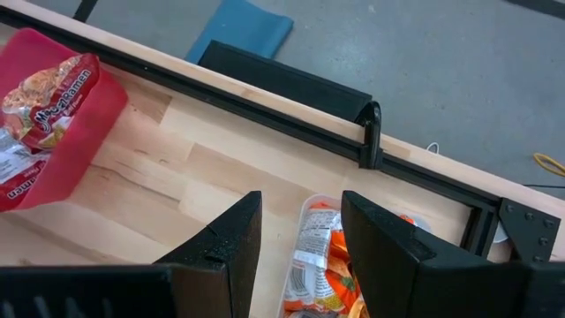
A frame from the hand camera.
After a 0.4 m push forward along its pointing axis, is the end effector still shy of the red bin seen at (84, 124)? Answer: Nope
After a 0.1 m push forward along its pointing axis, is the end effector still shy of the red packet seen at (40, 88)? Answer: Yep
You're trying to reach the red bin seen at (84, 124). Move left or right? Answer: Left
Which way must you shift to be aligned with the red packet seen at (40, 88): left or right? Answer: Left
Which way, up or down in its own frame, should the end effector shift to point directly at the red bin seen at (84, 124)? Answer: Down
